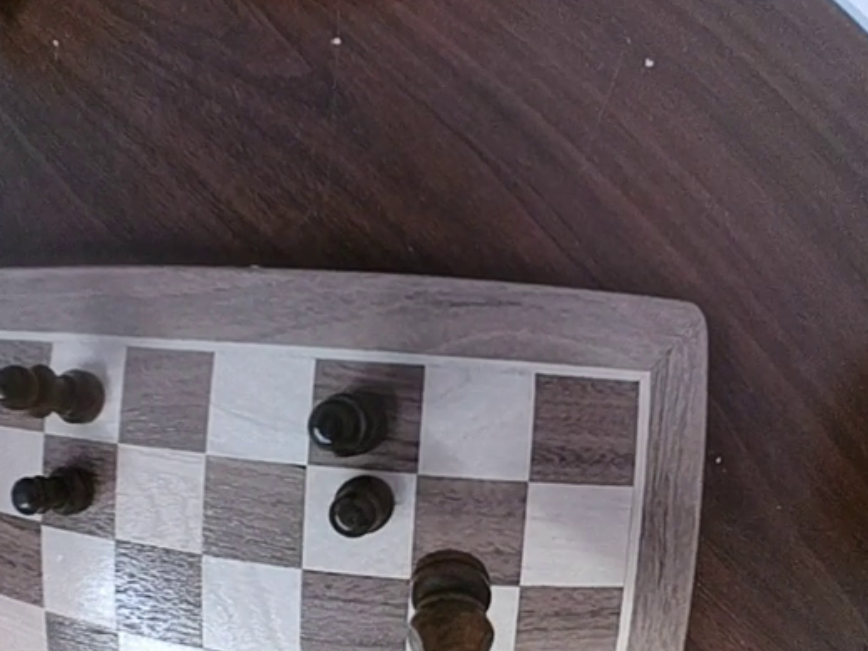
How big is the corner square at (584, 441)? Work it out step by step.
Actual span ≈ 2.9 cm
Opposite edges: (582, 482), (588, 379)
Span in the image = √((588 - 582)² + (482 - 379)²) = 103 px
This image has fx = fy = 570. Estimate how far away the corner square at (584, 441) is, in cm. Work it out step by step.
Depth = focal length · actual span / span in the image = 570 · 2.9 / 103 = 16.0 cm
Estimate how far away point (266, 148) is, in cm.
18.6
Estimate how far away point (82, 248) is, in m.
0.18
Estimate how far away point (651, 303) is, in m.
0.16
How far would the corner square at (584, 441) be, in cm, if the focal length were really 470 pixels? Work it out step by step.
Depth = focal length · actual span / span in the image = 470 · 2.9 / 103 = 13.2 cm
